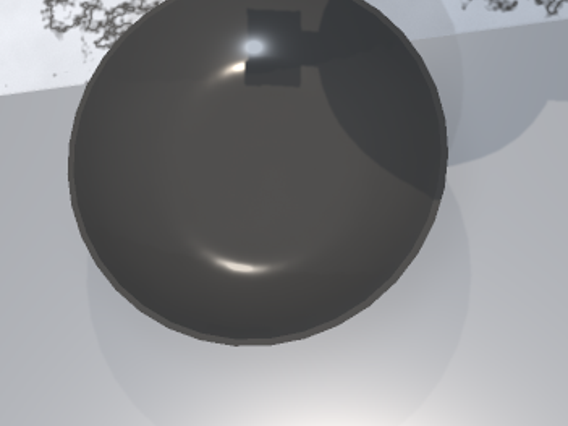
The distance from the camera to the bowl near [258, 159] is 36 cm.
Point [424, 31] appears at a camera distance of 37 cm.
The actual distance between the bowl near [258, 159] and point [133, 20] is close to 11 cm.
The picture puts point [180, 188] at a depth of 36 cm.
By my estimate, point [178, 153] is 37 cm from the camera.
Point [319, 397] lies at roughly 34 cm from the camera.
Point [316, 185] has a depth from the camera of 36 cm.
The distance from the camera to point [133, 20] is 39 cm.
